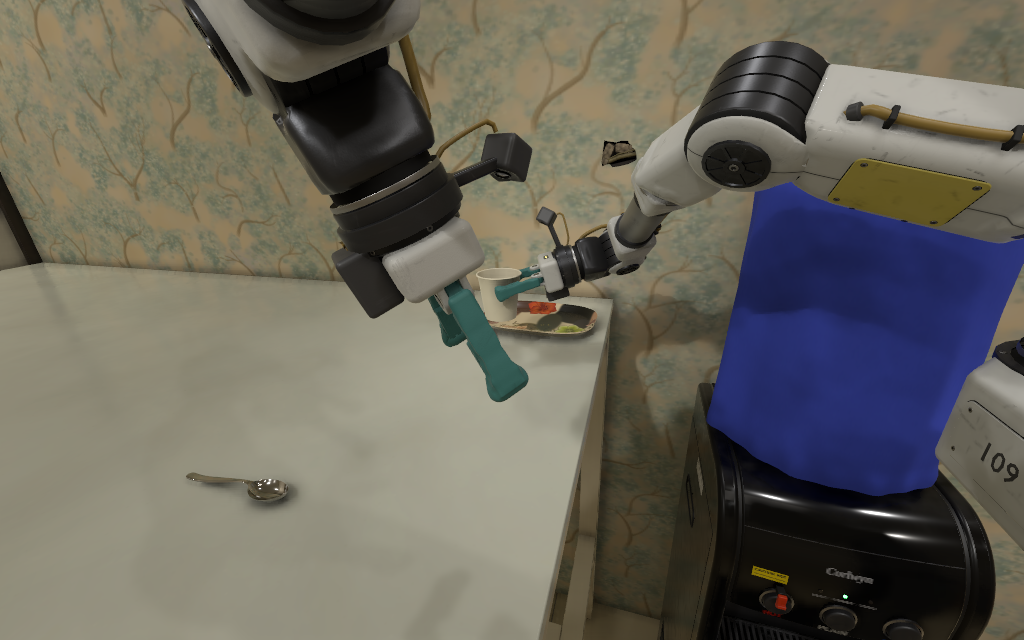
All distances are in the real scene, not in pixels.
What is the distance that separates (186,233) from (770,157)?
156.3cm

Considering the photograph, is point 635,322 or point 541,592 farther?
point 635,322

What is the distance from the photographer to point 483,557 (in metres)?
0.359

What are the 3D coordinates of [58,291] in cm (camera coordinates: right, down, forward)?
(-130.0, -8.2, 117.9)

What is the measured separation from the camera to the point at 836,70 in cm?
29.4

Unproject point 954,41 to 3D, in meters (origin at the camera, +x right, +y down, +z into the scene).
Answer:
(0.699, -0.440, 0.649)

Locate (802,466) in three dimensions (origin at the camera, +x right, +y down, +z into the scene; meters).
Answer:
(0.412, 0.208, 0.583)

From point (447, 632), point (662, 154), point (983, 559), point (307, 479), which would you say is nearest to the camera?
point (447, 632)

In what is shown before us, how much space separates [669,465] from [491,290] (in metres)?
0.767

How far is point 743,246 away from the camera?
2.770 ft

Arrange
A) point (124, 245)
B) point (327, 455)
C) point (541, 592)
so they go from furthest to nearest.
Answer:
point (124, 245), point (327, 455), point (541, 592)

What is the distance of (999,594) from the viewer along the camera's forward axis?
960 mm

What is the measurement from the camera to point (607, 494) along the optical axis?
1185mm

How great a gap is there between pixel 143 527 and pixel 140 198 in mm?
1330

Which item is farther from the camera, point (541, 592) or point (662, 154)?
point (662, 154)

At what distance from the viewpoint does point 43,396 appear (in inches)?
25.12

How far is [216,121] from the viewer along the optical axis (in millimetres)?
1101

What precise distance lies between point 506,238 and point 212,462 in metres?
0.707

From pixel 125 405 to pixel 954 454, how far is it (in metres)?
0.954

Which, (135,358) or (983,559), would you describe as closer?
(983,559)

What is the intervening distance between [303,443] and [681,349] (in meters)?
0.801

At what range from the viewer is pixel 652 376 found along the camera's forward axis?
1009 millimetres

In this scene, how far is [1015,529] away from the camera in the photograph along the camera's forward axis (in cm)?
26.2
